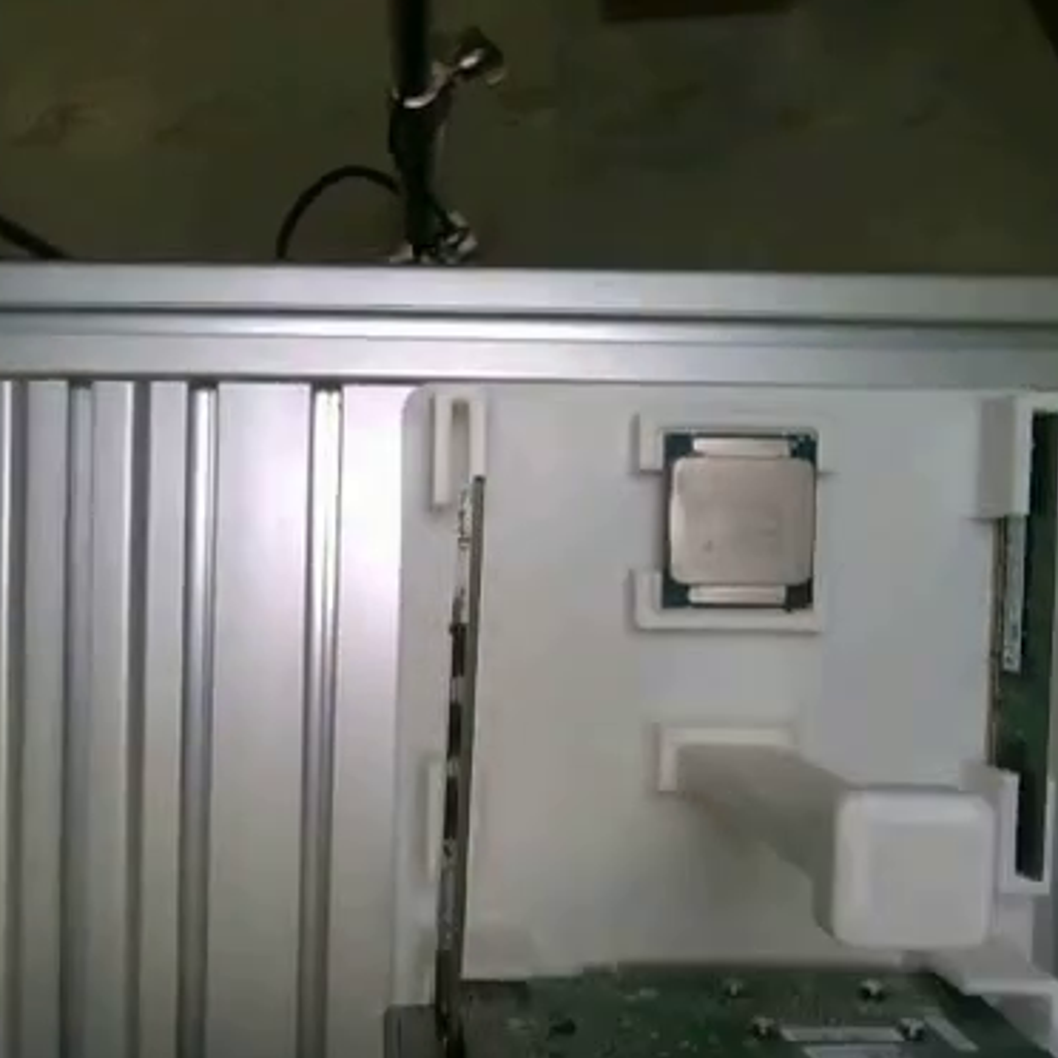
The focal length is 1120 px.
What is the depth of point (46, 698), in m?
0.361
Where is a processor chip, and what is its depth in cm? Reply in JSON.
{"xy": [738, 487], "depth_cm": 32.9}
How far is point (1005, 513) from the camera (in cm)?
32.0
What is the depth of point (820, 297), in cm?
34.7
